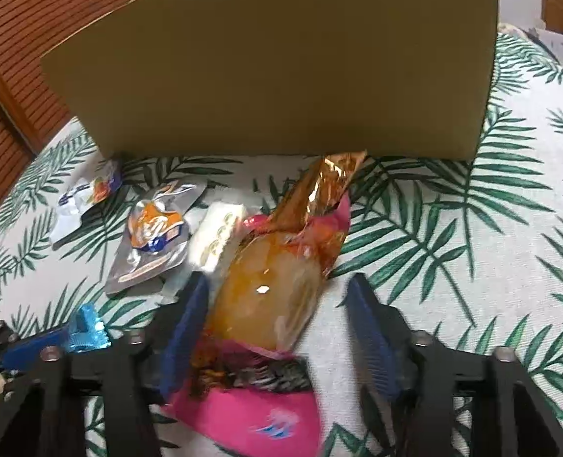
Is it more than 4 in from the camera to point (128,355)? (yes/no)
no
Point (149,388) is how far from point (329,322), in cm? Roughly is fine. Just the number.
8
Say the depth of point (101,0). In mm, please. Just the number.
658
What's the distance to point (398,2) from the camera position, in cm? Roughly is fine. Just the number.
9
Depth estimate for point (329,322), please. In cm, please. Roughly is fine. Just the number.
12
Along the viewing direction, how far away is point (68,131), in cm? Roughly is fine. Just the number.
35
